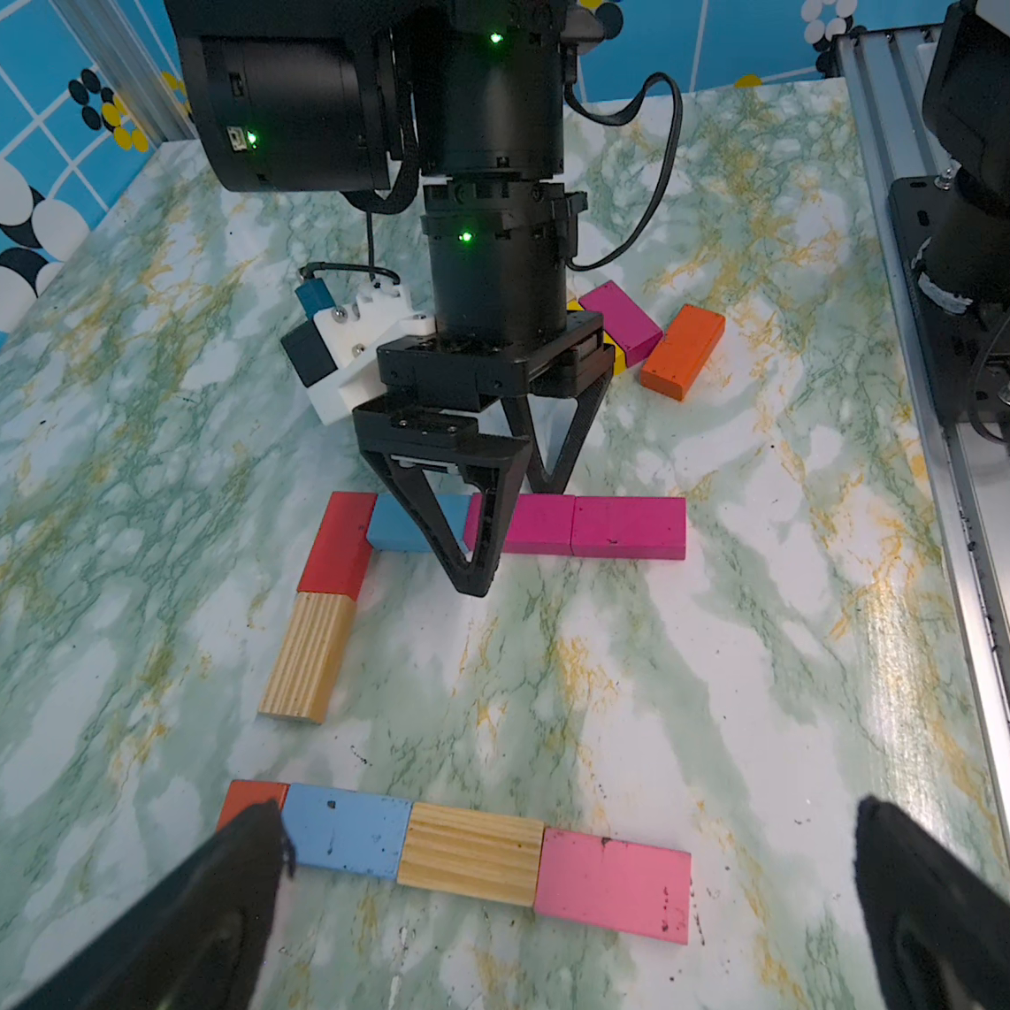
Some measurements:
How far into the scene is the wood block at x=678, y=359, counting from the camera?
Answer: The z-distance from the camera to the wood block at x=678, y=359 is 366 mm.
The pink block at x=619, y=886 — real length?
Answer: The longest visible dimension of the pink block at x=619, y=886 is 59 mm.
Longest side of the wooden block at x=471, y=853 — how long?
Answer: Along its longest axis, the wooden block at x=471, y=853 measures 58 mm.
